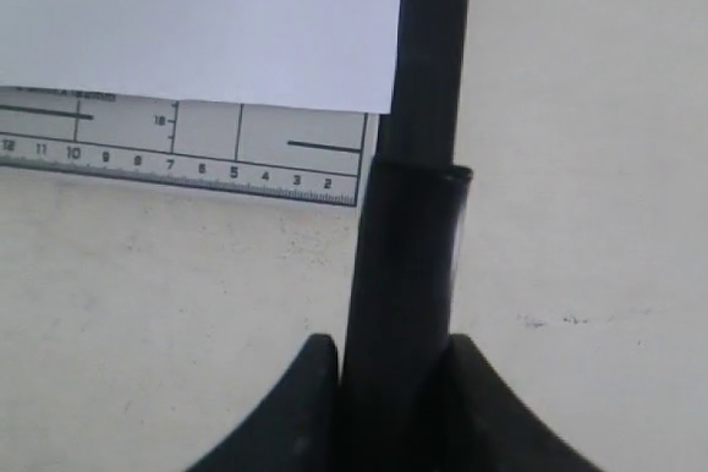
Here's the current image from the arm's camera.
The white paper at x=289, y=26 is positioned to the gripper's left.
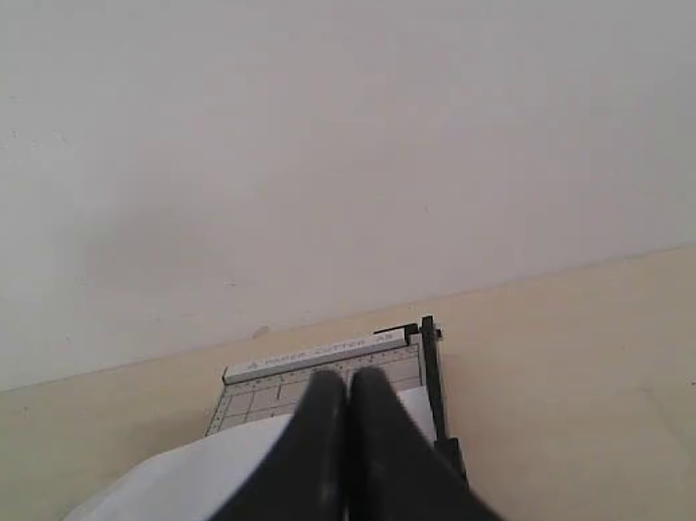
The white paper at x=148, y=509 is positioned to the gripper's left.
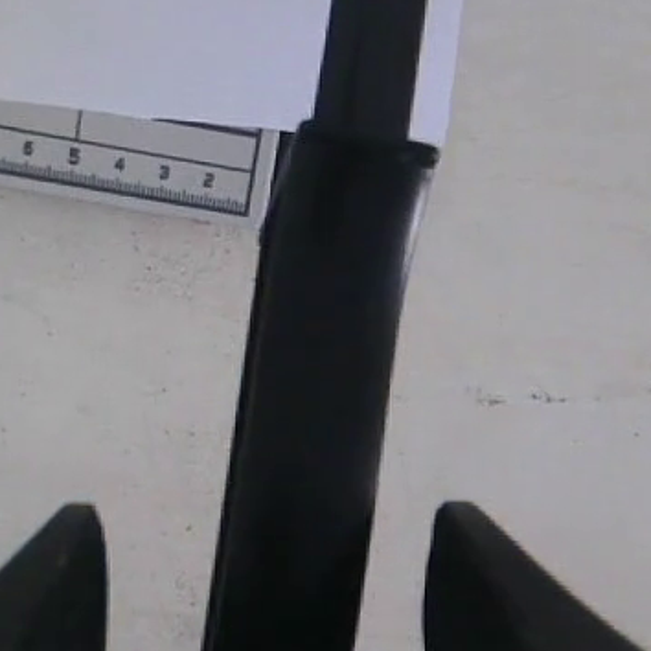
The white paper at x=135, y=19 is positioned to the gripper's left.
